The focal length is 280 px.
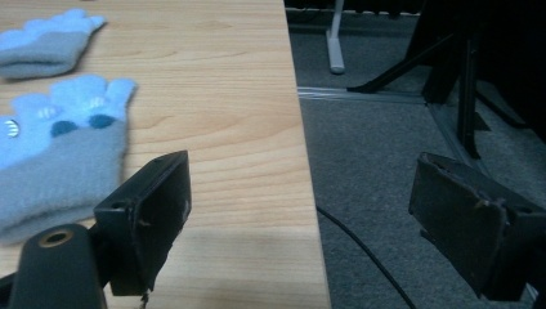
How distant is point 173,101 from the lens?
0.20 meters

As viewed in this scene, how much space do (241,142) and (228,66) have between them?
9.7 centimetres

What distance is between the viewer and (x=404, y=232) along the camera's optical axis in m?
0.83

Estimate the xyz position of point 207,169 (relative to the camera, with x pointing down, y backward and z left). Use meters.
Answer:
(0.009, -0.160, 0.037)

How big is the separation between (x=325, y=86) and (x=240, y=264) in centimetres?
130.0

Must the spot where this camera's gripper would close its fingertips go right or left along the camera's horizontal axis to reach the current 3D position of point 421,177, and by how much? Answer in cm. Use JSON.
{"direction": "right", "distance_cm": 3.7}

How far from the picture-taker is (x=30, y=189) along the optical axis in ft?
0.42

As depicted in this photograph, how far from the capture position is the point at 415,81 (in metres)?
1.39

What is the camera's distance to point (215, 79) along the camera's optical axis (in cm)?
22.7

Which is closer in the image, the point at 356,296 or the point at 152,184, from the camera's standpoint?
the point at 152,184

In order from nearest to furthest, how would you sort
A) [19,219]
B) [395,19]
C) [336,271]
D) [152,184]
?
[152,184] → [19,219] → [336,271] → [395,19]

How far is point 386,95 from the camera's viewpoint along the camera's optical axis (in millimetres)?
1316

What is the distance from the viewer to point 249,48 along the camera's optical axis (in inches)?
10.54

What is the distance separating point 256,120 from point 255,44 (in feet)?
0.39

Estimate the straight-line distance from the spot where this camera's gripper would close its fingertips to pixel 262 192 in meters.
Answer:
0.04

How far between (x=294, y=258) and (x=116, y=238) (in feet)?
0.27

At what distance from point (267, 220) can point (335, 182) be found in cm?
85.5

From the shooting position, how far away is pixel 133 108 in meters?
0.20

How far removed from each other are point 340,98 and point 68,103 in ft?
4.05

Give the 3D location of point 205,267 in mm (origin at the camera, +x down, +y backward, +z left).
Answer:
(49, -120, 29)

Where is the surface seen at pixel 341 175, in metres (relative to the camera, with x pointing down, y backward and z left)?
(0.076, -0.980, -0.243)

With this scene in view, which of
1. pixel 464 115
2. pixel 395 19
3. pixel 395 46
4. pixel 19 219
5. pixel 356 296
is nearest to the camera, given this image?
pixel 19 219

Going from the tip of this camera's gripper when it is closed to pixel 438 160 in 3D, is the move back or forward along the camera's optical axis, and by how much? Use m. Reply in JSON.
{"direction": "back", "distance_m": 0.028}

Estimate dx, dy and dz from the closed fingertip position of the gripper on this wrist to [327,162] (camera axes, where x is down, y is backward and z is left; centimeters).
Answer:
(2.5, -91.1, -19.3)

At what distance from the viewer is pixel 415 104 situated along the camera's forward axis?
1296 millimetres

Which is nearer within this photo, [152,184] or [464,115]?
[152,184]

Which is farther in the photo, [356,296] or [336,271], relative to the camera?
[336,271]
